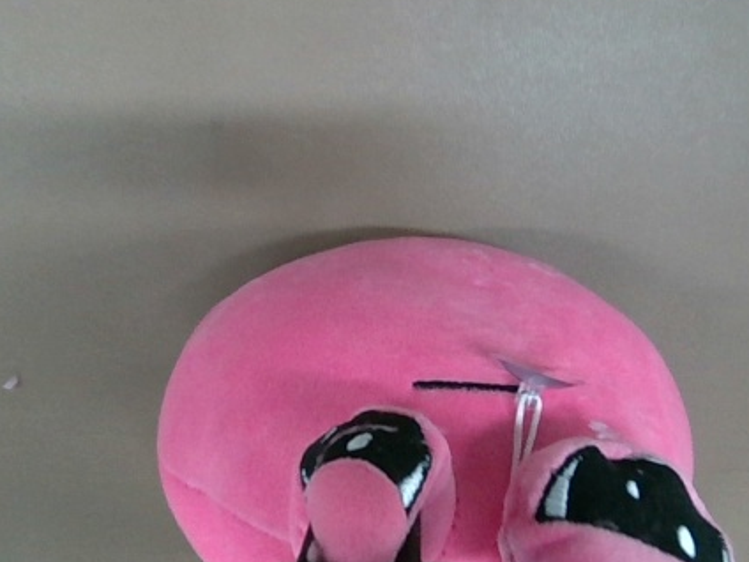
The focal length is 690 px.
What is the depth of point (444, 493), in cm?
16.1
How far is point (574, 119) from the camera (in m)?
0.284
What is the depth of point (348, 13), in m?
0.273
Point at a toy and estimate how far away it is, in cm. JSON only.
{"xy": [378, 386], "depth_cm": 18.8}
